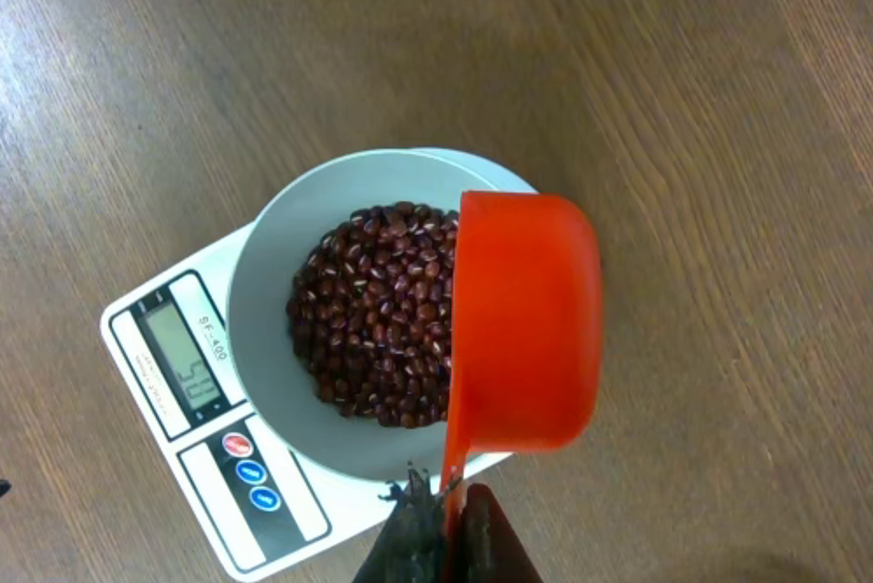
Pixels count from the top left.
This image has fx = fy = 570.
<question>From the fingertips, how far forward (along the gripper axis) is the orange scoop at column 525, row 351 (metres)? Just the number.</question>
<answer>0.012</answer>
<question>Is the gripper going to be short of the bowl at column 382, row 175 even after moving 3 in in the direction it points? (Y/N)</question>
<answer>Y</answer>
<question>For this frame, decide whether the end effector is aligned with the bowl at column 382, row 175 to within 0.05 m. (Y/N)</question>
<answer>Y</answer>
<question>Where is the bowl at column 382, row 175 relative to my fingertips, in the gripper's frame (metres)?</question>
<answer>left: 0.030, up: 0.025, forward: 0.148</answer>
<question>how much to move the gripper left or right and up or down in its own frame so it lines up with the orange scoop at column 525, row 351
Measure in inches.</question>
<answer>right: 0.5, up: 0.9</answer>
